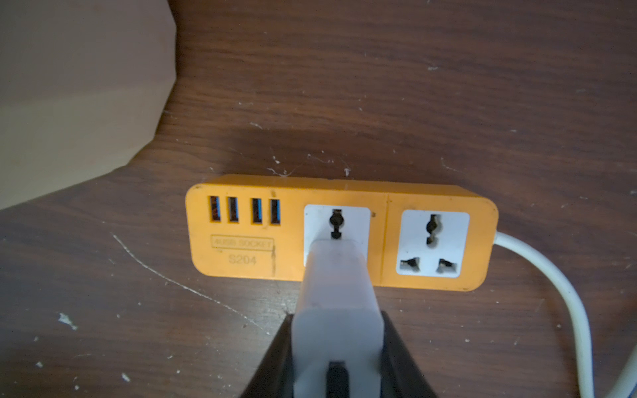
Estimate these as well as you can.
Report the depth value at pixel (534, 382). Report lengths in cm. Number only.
16
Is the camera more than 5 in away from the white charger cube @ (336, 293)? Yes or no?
no
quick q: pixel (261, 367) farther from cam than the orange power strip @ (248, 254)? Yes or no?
no
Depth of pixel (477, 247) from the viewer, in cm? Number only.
11
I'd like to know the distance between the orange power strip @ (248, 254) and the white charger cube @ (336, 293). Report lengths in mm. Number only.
65
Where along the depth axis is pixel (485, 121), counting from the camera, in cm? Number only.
13
